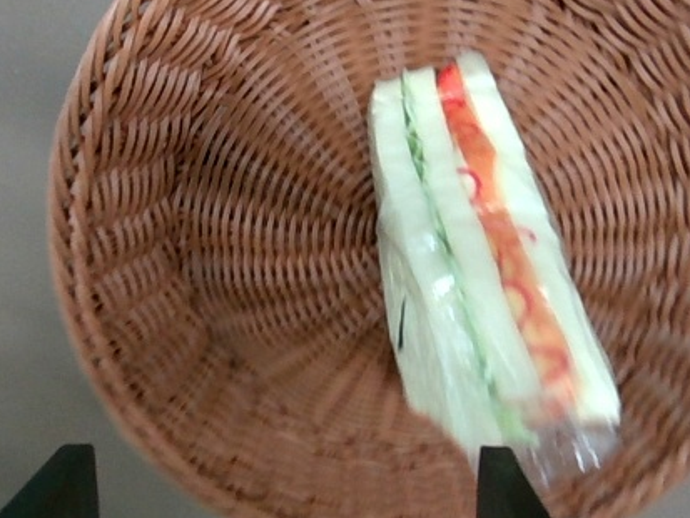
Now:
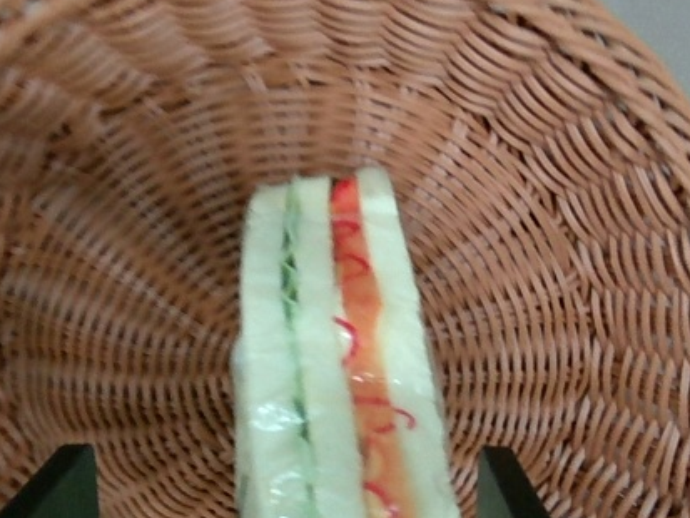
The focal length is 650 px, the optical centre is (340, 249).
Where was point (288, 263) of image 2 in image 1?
[412, 135]
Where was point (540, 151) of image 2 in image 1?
[611, 18]
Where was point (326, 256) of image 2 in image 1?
[442, 126]
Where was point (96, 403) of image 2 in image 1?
[261, 284]
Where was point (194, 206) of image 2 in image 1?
[323, 108]
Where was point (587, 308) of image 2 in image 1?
[667, 154]
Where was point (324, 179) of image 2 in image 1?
[429, 68]
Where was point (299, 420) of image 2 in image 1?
[443, 243]
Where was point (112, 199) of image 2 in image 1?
[256, 113]
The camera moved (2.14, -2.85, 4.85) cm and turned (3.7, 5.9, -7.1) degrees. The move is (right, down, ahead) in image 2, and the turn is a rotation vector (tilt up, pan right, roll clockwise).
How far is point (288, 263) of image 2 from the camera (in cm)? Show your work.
Match in image 1: (412, 135)
Lens distortion: small
Without the rotation = (412, 135) rotated by (-3.7, -5.9, 7.1) degrees = (355, 184)
Disparity in y = 184 - 263 = -79 px
Pixels from centre = 184 - 249 = -65 px
Depth = (focal length * move down - pixels from centre * move ahead) / disparity = (650 * (-2.85) - (-65) * 4.85) / (-79) = (-1852.5 - (-315.25)) / (-79) = -1537.25 / (-79) = 19.5 cm
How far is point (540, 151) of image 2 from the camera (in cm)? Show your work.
Match in image 1: (611, 18)
Lens distortion: small
Without the rotation = (611, 18) rotated by (-3.7, -5.9, 7.1) degrees = (553, 101)
Disparity in y = 101 - 151 = -50 px
Pixels from centre = 101 - 249 = -148 px
Depth = (focal length * move down - pixels from centre * move ahead) / disparity = (650 * (-2.85) - (-148) * 4.85) / (-50) = (-1852.5 - (-717.8)) / (-50) = -1134.7 / (-50) = 22.7 cm
